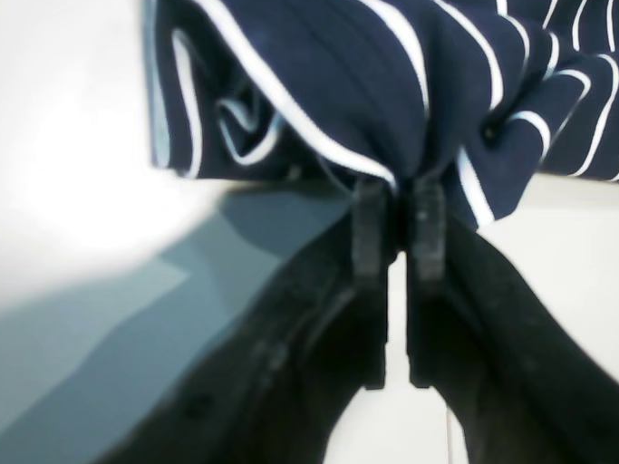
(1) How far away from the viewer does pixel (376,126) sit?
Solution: Around 0.12 m.
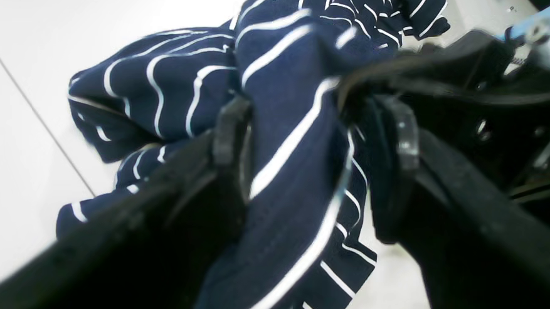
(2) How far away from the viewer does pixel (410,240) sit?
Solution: Around 0.08 m.
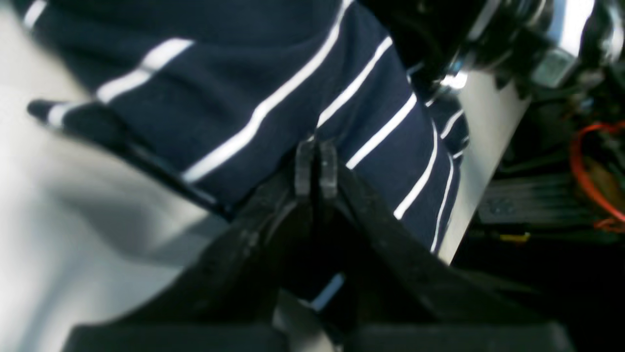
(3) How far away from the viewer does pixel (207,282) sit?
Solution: Around 0.06 m.
